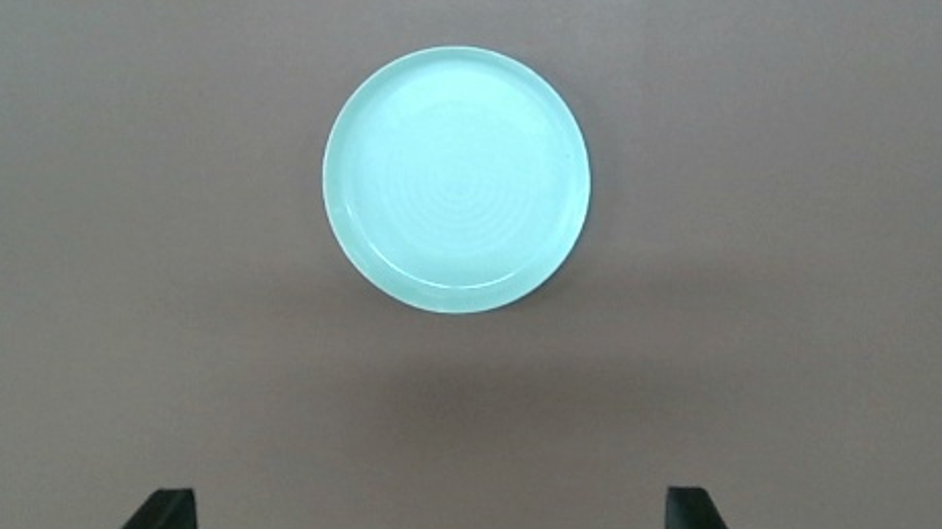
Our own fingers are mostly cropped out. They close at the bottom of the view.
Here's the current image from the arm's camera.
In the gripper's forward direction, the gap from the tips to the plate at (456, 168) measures 39.7 centimetres.
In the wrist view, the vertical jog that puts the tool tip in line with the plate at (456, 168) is 5.5 centimetres up.
